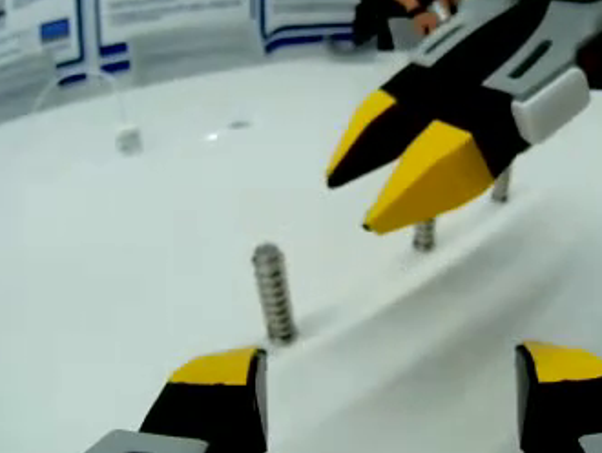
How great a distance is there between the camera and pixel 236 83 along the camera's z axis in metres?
0.88

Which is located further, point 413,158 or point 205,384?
point 413,158

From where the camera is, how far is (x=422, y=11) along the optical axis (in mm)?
1264

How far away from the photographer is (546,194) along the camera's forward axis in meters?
0.31

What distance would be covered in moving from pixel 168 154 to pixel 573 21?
1.485 ft

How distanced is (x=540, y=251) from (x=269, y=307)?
19.5 centimetres

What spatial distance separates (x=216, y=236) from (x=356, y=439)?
19.3 cm

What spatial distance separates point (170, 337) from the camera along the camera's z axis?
21.1 centimetres

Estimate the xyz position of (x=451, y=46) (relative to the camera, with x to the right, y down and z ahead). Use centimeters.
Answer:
(6.6, -8.1, 15.0)

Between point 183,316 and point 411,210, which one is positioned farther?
point 183,316

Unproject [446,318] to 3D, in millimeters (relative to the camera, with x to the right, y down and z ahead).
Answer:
(79, 54, 204)

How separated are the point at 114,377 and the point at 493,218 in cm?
29.4

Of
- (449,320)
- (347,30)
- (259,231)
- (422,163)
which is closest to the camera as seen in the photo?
(422,163)

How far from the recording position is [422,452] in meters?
0.14

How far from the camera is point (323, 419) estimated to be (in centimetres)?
16.1

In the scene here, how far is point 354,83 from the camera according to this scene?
79.0 centimetres

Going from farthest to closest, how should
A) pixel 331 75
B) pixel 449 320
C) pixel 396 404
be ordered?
pixel 331 75 > pixel 449 320 > pixel 396 404

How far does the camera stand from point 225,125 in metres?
0.56

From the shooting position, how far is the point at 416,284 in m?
0.23

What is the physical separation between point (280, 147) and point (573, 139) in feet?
1.32

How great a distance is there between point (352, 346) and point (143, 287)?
0.478 ft

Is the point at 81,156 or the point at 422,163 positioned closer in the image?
the point at 422,163

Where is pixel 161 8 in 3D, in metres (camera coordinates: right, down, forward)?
(-0.831, -1.135, 1.791)
